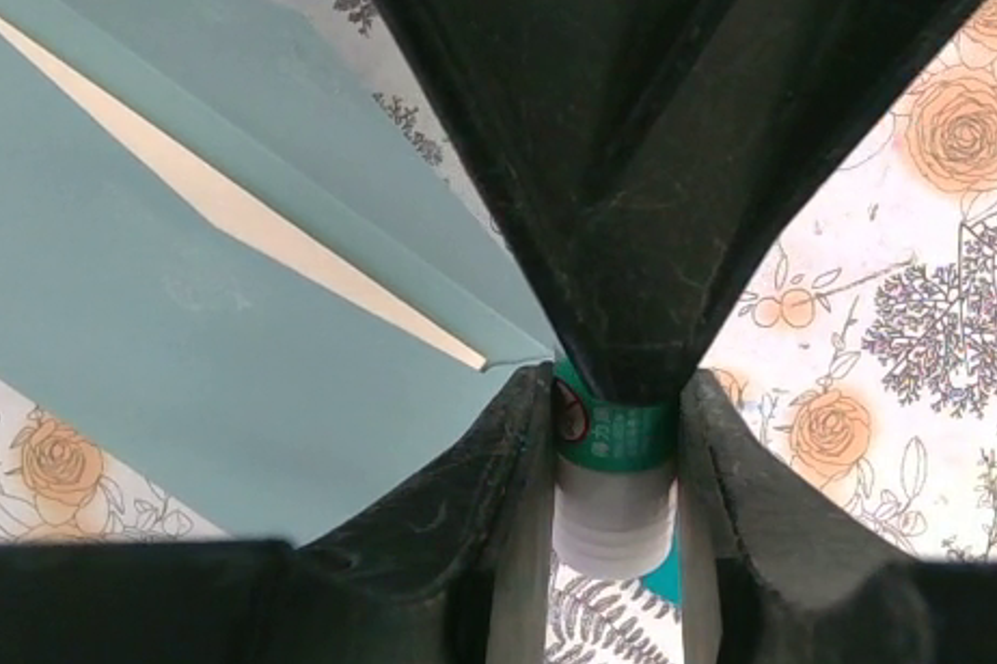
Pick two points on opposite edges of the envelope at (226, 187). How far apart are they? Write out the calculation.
True size: about 14.7 cm
Edges: (70, 421), (325, 41)
Size in the image = sqrt((325 - 70)^2 + (421 - 41)^2) = 458 px
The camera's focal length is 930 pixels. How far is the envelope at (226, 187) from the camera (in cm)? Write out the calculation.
Distance from the camera = focal length * true size / size in the image = 930 * 14.7 / 458 = 29.8 cm
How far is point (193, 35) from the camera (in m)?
0.287
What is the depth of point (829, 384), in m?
0.302
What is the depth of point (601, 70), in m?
0.096
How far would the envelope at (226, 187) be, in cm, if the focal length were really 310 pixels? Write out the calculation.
Distance from the camera = focal length * true size / size in the image = 310 * 14.7 / 458 = 9.9 cm
